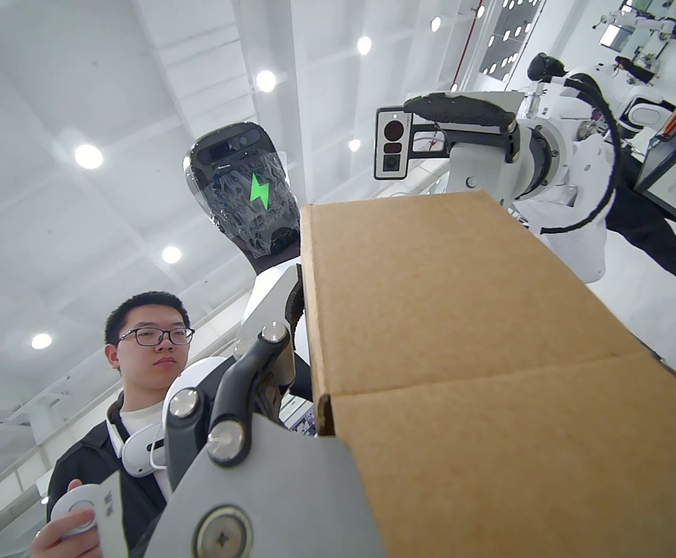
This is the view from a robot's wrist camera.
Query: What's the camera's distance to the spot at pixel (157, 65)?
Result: about 2.98 m
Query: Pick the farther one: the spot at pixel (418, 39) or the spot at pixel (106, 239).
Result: the spot at pixel (418, 39)
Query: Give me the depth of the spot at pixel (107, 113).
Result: about 2.98 m
